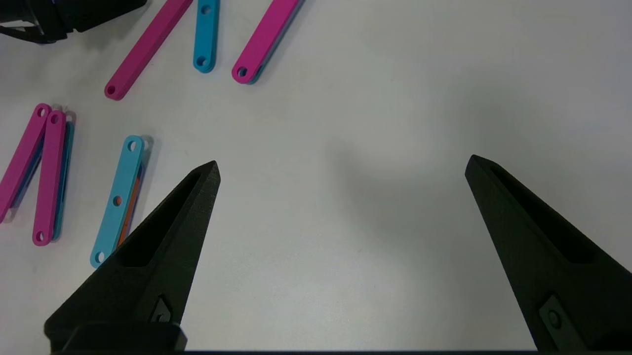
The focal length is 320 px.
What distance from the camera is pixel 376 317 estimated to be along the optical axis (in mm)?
227

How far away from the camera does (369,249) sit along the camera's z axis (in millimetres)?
236

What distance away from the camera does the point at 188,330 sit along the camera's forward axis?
25.8 cm

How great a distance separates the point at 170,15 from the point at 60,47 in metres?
0.140

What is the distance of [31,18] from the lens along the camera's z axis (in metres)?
0.282

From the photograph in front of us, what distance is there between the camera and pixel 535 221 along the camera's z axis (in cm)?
8.8

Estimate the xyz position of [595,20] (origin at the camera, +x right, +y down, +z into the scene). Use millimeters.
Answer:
(194, -113, 225)

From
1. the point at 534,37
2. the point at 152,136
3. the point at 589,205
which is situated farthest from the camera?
the point at 152,136

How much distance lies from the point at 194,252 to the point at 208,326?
0.188m

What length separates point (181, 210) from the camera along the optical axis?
0.096 m

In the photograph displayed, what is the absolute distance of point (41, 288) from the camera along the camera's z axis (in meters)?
0.299

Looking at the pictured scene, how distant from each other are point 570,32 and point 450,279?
195 mm

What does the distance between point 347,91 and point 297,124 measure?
0.048 metres

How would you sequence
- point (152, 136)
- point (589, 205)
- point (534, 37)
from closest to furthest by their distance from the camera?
point (589, 205), point (534, 37), point (152, 136)

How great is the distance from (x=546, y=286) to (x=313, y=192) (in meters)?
0.185

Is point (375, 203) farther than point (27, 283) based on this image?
No

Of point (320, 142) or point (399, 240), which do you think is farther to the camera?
point (320, 142)

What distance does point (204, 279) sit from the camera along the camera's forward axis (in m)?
0.262

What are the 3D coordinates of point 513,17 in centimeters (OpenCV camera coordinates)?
(14.5, -12.2, 23.7)

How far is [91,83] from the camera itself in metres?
0.321

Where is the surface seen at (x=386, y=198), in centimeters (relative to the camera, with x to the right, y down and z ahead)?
(5.0, 1.3, 23.9)

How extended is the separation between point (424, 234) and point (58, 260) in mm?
330

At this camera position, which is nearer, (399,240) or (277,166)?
(399,240)
